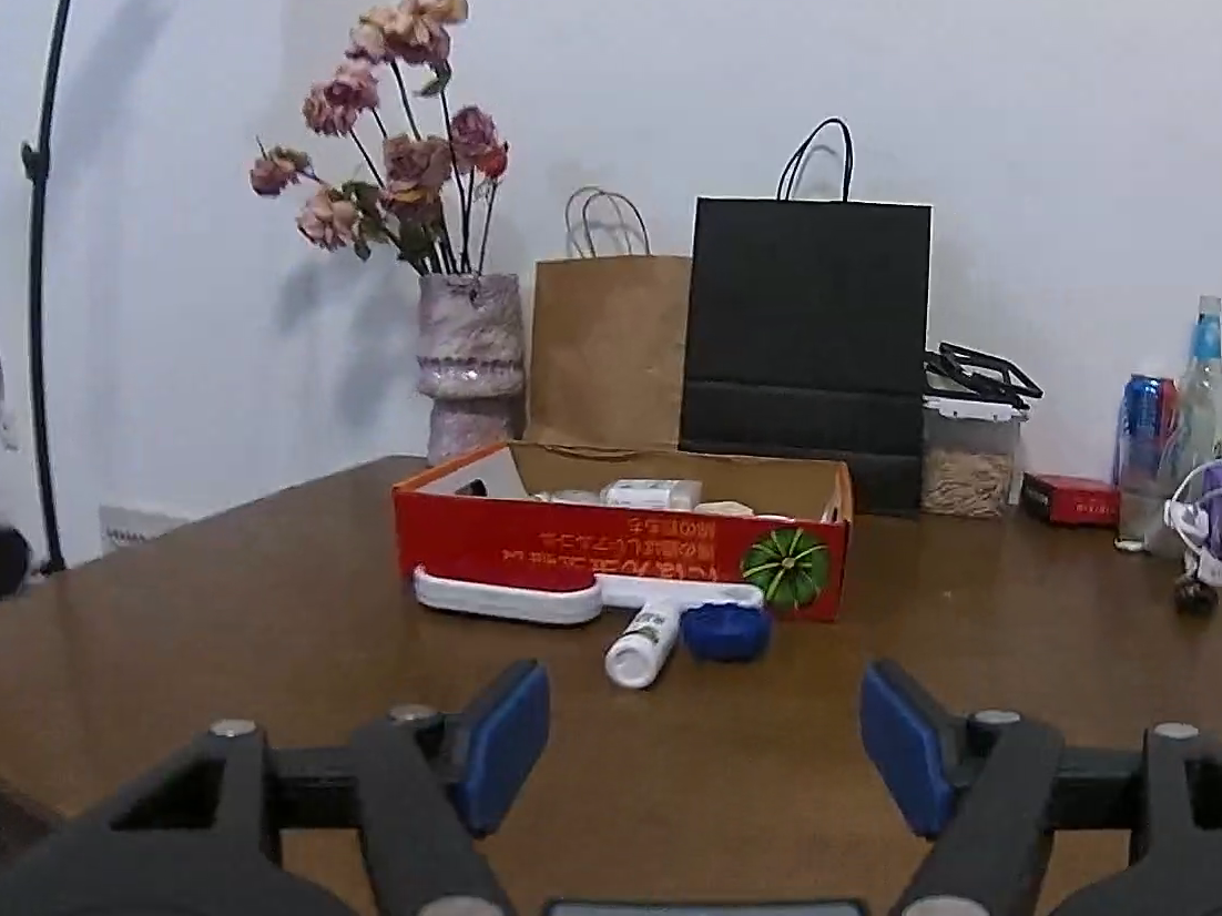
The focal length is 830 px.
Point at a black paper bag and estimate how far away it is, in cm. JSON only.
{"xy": [806, 309], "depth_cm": 84.4}
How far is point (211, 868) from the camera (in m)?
0.055
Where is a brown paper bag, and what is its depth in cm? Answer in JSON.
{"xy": [609, 319], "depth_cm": 94.3}
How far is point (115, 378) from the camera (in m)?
1.227
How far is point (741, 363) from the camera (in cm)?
87.1
